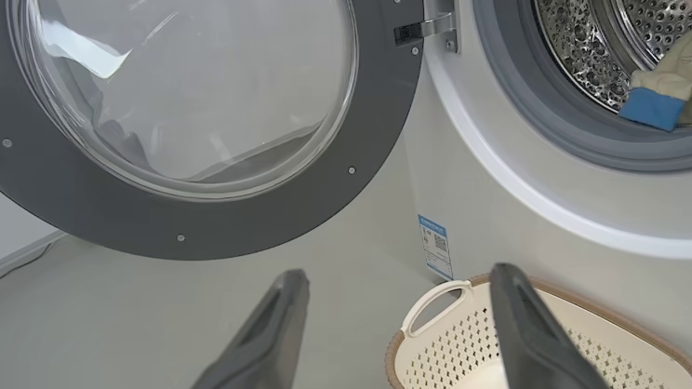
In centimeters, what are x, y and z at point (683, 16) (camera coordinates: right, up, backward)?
(42.0, 22.5, -53.5)

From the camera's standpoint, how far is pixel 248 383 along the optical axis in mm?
70

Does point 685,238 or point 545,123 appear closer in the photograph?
point 685,238

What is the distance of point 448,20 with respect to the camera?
0.492 meters

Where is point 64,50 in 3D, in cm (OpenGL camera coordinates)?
(-22.4, 11.4, -39.6)

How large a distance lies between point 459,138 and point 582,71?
15.6 cm

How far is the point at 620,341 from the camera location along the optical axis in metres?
0.438

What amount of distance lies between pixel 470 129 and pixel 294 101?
8.17 inches

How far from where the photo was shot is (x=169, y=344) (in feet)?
2.539

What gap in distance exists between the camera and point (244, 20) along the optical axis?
0.427 m

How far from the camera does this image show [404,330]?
489 mm

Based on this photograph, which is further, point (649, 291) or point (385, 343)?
point (385, 343)

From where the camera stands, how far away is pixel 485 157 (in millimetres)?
526

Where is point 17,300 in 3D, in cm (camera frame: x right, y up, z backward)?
(-68.4, -22.3, -101.0)

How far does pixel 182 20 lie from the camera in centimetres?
41.3

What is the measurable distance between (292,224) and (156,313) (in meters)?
0.464

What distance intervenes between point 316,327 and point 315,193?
0.954 feet

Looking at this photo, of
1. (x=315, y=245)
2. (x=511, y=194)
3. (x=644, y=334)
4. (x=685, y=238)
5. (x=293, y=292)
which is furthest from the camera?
(x=315, y=245)

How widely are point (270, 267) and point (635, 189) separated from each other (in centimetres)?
66.5

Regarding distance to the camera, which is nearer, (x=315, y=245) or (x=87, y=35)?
(x=87, y=35)

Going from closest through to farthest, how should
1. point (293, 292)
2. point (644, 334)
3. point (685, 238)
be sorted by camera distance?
1. point (293, 292)
2. point (685, 238)
3. point (644, 334)

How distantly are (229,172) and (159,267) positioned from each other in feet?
1.977

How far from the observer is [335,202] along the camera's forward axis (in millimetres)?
538
